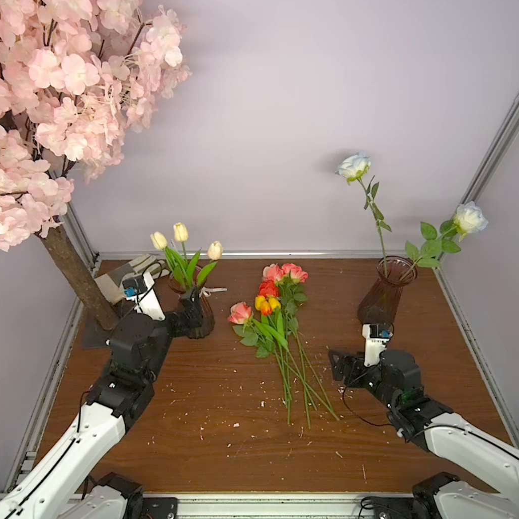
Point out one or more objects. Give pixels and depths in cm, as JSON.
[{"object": "red tulip", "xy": [269, 288], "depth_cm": 107.8}]
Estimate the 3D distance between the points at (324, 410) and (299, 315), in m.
0.296
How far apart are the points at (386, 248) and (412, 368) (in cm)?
36.3
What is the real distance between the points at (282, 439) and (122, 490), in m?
0.370
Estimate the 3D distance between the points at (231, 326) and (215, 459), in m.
0.355
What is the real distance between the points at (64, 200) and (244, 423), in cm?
62.4
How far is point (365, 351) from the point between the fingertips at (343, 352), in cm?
10.1
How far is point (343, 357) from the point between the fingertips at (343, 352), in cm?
10.2
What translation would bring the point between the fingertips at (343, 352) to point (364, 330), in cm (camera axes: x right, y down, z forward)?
2.4, -6.1, -7.8
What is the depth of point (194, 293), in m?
0.726
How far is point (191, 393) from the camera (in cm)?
92.7
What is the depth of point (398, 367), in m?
0.653
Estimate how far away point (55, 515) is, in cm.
44.5
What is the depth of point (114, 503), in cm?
61.8
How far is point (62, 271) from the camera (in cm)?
85.8
